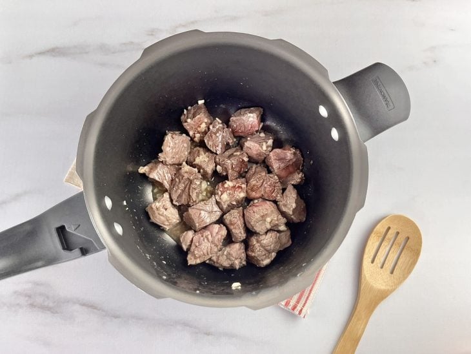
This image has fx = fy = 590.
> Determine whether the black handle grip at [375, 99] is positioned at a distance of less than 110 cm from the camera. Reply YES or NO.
YES
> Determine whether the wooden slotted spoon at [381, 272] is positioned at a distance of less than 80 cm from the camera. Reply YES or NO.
YES
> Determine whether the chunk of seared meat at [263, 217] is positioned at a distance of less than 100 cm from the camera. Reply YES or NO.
YES
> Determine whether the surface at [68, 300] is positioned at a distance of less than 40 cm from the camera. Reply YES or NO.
NO
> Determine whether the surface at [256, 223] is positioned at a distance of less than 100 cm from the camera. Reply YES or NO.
YES
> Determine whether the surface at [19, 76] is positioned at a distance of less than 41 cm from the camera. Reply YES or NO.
NO
